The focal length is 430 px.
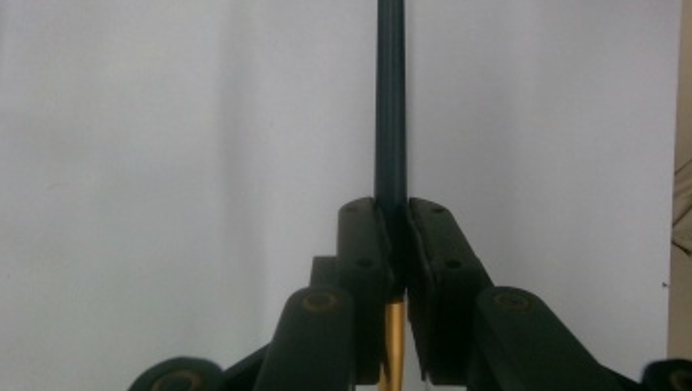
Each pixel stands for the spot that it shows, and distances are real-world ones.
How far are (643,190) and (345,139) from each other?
0.14 metres

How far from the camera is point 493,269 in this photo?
17.9 centimetres

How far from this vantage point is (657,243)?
18.6 centimetres

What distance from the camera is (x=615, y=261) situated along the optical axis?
7.23 inches

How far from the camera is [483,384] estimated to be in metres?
0.07

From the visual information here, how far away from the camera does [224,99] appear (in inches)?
7.00

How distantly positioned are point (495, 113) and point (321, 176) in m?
0.08

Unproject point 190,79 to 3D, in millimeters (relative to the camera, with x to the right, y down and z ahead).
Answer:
(-64, -47, 178)

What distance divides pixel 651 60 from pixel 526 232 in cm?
10.2

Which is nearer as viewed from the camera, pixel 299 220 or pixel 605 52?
pixel 299 220

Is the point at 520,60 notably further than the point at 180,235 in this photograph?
Yes

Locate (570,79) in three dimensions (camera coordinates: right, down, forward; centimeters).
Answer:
(10.1, -5.2, 19.3)

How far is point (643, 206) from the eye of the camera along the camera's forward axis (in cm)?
18.8

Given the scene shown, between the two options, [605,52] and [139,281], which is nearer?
[139,281]

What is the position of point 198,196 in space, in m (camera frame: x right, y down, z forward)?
(-0.059, 0.000, 0.172)

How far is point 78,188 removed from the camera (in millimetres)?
168

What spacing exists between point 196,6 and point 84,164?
79 millimetres

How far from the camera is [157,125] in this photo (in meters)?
0.17

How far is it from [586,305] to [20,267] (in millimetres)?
228

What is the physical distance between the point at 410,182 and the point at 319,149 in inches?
1.60

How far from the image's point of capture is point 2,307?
160 mm
